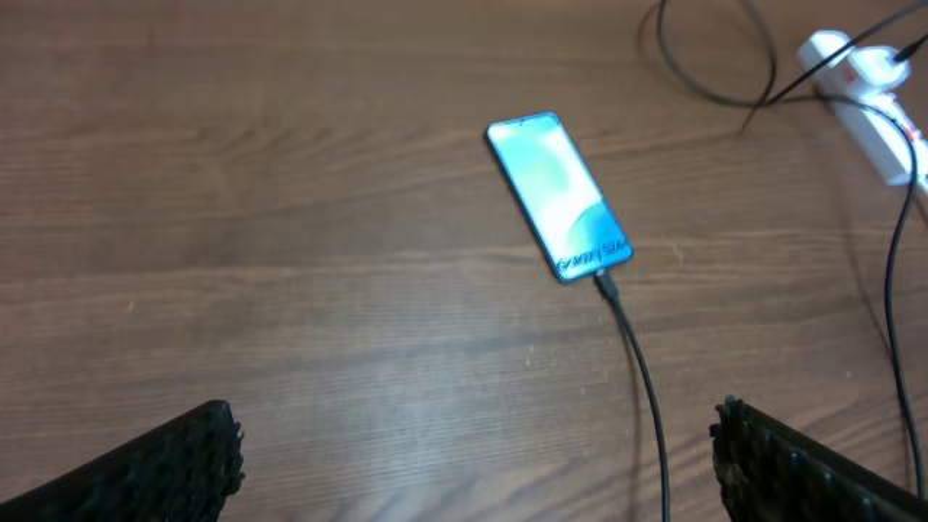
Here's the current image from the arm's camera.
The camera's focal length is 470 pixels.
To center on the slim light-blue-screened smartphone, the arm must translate right.
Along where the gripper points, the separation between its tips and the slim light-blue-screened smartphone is 29.8 cm.
